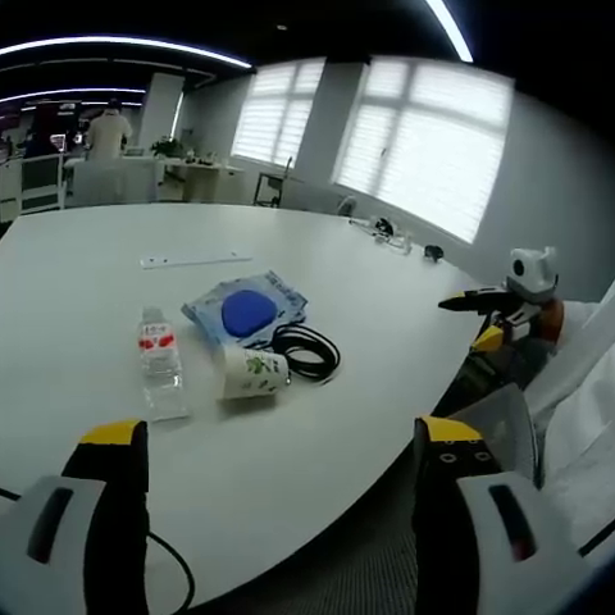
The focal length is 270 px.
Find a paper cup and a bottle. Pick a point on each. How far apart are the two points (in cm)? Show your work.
Paper cup: pixel (253, 372), depth ~ 30.8 cm
Bottle: pixel (155, 333), depth ~ 31.1 cm
Difference across the image ~ 13.1 cm
Depth difference = 31.1 - 30.8 = 0.3 cm
Distance = sqrt(difference across the image**2 + depth difference**2) = sqrt(13.1**2 + 0.3**2) = 13.1 cm
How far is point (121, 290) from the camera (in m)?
0.453
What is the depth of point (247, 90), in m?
3.648
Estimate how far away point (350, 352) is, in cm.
47.9
